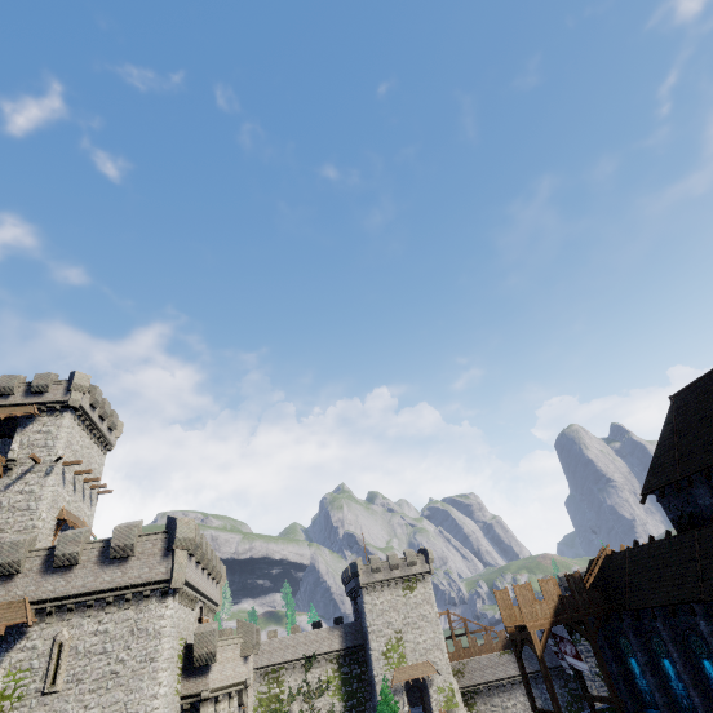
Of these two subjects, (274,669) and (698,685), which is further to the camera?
(274,669)

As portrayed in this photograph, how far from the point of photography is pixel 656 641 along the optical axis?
25.5 meters

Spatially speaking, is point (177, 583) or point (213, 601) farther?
point (213, 601)

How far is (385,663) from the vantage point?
2073 inches

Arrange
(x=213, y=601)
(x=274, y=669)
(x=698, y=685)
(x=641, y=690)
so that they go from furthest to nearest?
1. (x=274, y=669)
2. (x=213, y=601)
3. (x=641, y=690)
4. (x=698, y=685)

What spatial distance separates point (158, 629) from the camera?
83.1ft

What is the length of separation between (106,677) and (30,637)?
491cm

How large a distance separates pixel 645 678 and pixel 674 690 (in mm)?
2192

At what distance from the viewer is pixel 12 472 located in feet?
111

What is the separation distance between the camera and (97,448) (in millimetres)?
42700

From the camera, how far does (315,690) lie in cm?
5247

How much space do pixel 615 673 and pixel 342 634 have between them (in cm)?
3653

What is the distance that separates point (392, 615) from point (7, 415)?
48.6 meters

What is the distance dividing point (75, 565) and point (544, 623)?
28975 mm

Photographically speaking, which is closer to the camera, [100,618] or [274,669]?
[100,618]

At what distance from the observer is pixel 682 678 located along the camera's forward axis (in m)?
23.9

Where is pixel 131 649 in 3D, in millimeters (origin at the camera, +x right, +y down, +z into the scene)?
(-12668, 16423, 24691)

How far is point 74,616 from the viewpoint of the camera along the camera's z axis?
25137mm

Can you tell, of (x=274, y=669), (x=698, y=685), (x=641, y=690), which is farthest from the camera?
(x=274, y=669)

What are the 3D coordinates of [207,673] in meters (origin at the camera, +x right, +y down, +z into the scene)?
(-9.48, 20.21, 27.94)

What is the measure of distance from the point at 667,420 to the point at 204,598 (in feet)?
126

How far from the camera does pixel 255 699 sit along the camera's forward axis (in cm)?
5160

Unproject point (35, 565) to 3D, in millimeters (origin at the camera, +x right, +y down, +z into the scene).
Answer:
(-19029, 12294, 25901)
